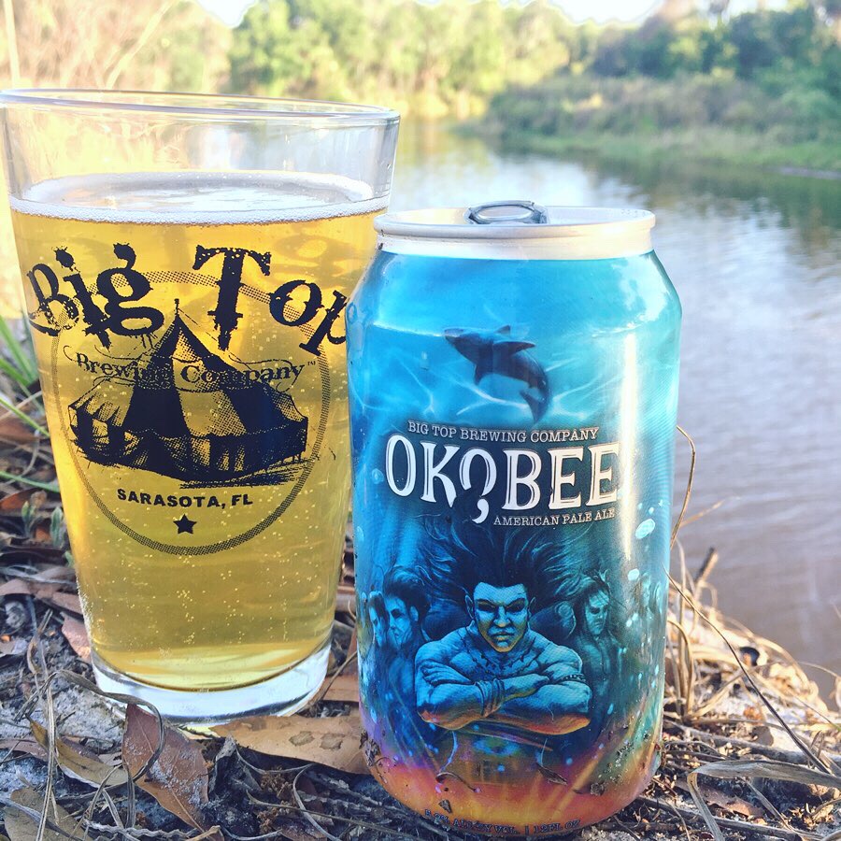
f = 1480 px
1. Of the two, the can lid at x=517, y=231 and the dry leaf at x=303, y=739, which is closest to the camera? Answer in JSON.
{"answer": "can lid"}
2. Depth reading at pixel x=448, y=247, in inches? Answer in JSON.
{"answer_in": 11.5}
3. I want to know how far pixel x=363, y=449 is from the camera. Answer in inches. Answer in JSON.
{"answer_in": 12.0}
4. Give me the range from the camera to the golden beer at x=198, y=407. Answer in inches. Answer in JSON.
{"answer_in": 12.4}
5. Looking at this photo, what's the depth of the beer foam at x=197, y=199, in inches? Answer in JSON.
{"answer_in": 12.9}
